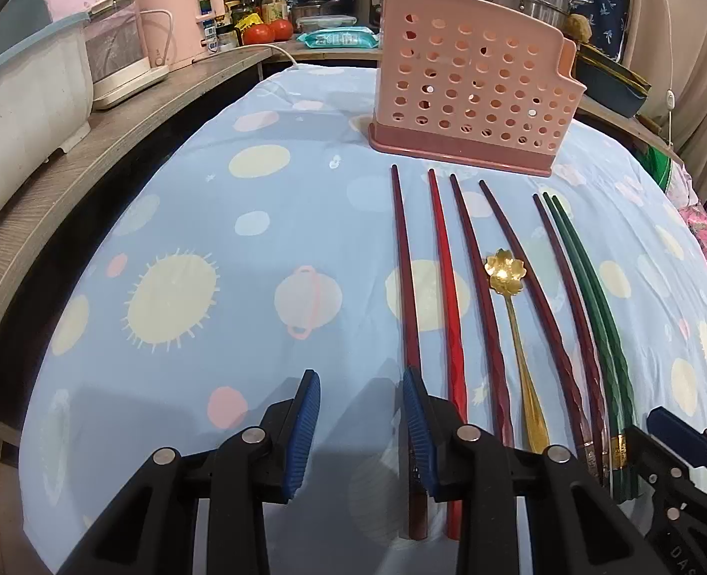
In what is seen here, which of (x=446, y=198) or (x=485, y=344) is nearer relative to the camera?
(x=485, y=344)

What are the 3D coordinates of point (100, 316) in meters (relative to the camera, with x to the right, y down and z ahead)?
(-0.163, 0.017, 0.148)

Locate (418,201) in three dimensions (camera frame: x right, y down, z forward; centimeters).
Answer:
(4.6, -6.0, 20.6)

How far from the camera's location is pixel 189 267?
169 millimetres

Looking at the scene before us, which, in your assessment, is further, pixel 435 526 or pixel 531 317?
pixel 531 317

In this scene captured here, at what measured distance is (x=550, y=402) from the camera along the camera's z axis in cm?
12.3

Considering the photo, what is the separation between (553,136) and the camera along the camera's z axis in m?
0.216

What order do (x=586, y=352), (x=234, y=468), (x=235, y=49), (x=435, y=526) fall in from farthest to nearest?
1. (x=235, y=49)
2. (x=586, y=352)
3. (x=435, y=526)
4. (x=234, y=468)

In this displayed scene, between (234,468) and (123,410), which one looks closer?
(234,468)

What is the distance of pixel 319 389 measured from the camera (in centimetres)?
12.1

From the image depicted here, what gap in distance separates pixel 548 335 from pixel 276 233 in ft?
0.565

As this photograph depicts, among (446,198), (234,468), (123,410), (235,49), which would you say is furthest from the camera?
(235,49)

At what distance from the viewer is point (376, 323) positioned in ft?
0.493

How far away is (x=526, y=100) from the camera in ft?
0.616

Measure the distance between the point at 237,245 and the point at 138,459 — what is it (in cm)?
13.6

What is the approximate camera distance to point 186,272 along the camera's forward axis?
0.549 feet

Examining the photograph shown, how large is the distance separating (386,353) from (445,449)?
71 mm

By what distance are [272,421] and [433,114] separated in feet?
0.778

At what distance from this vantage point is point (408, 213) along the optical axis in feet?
0.652

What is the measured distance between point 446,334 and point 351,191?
0.122 meters

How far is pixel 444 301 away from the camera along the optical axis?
158 mm

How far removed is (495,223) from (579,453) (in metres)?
0.157

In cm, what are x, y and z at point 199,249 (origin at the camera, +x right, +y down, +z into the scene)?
(-9.9, -2.5, 17.8)
